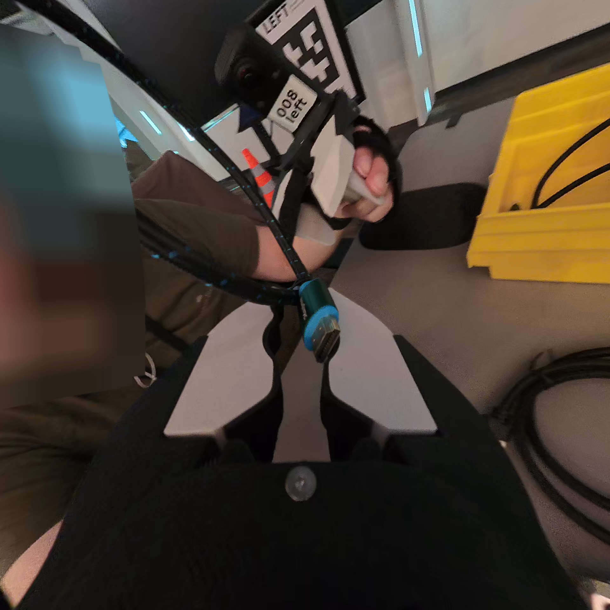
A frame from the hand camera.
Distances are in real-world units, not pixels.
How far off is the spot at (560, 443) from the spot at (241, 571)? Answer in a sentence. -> The segment joining the spot at (241, 571) and the spot at (560, 443) has a length of 26.1cm.
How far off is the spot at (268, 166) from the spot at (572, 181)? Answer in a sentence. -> The segment joining the spot at (572, 181) and the spot at (268, 166) has a length of 217.0cm.
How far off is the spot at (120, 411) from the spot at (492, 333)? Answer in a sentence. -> The segment joining the spot at (492, 333) and the spot at (120, 411) has a length of 45.4cm.
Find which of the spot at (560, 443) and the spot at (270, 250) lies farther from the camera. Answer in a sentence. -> Seen from the camera, of the spot at (560, 443) and the spot at (270, 250) the further one is the spot at (270, 250).
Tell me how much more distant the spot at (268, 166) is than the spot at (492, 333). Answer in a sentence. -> Along the optical axis, the spot at (268, 166) is offset behind the spot at (492, 333) by 187.4cm.
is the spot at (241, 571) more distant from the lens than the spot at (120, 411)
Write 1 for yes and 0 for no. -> 0
